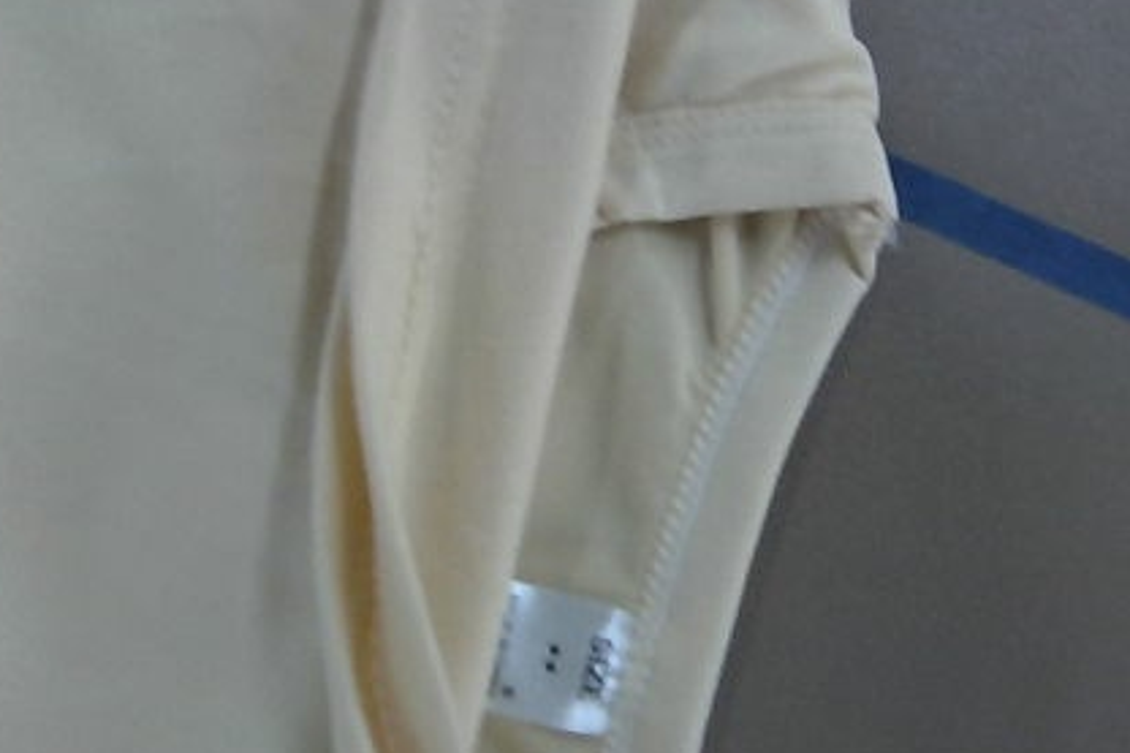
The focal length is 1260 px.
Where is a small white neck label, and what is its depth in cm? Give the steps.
Position in the image: (552, 659)
Edges: (546, 729), (574, 593)
Apparent span = sqrt((574 - 546)**2 + (729 - 593)**2) = 139 px
True span ~ 2.2 cm
Depth = focal length * true span / apparent span = 1260 * 2.2 / 139 = 19.9 cm
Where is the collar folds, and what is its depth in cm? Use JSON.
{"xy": [498, 183], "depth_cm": 20.1}
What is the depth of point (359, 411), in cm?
19.4
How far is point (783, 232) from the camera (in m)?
0.216
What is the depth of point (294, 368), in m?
0.202
